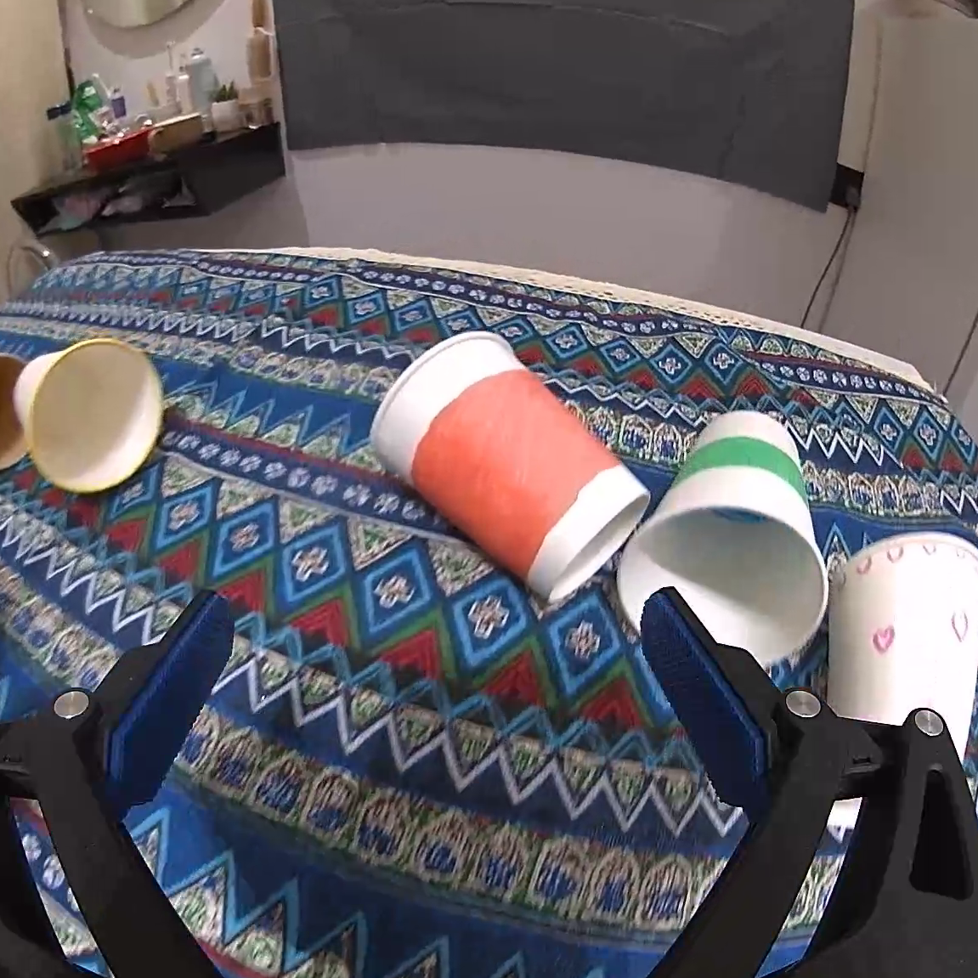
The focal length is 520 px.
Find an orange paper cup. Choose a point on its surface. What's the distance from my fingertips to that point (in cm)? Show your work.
Where the fingertips would meet: pixel (433, 595), depth: about 12.9 cm
Orange paper cup: pixel (466, 426), depth: about 18.1 cm
Forward = object depth - fingertip depth = 18.1 - 12.9 = 5.2 cm
Right of the fingertips: about 1.2 cm
Down from the fingertips: about -4.5 cm
Straight-line distance = sqrt(forward^2 + right^2 + down^2) = sqrt(5.2^2 + 1.2^2 + (-4.5)^2) = 7.0 cm
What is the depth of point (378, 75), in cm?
84.5
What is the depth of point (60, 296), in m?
0.45
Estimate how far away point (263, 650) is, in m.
0.18
